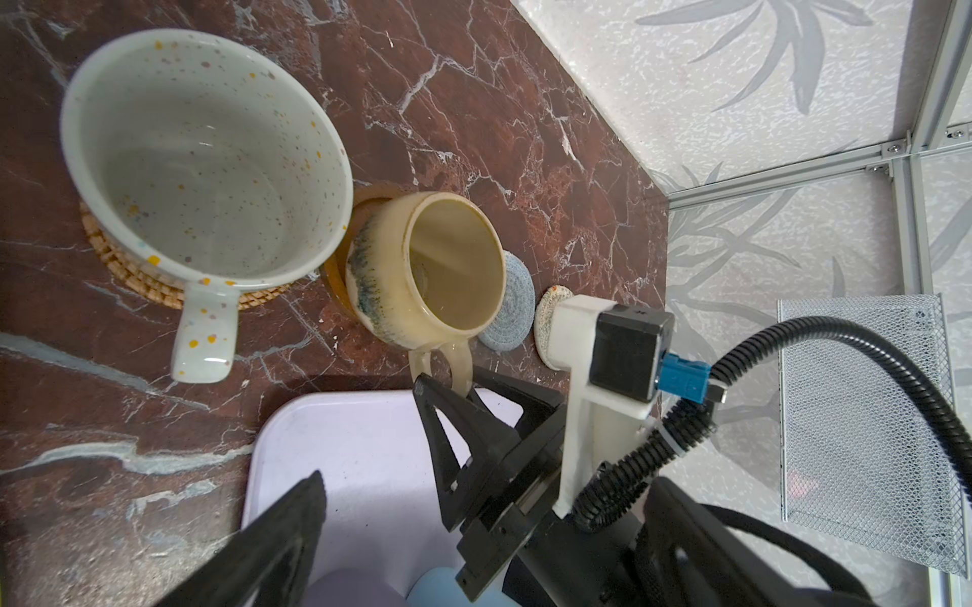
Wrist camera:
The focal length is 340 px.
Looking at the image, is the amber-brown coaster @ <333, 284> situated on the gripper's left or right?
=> left
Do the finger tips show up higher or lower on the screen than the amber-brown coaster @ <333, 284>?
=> lower
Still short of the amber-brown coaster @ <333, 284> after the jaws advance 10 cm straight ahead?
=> yes
